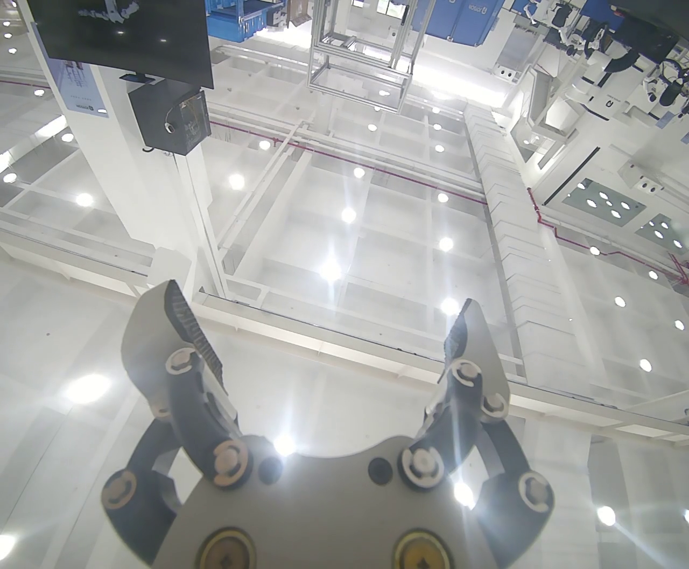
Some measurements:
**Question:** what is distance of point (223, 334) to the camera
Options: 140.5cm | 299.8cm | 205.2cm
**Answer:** 299.8cm

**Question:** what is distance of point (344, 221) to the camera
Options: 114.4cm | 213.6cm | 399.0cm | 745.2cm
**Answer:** 399.0cm

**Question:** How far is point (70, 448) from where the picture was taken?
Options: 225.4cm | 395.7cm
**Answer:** 225.4cm

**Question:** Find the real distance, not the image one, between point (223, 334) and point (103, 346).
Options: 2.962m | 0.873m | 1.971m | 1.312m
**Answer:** 1.312m

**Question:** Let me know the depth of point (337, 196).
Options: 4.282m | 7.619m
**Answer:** 4.282m

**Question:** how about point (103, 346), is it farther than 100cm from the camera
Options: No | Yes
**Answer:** Yes

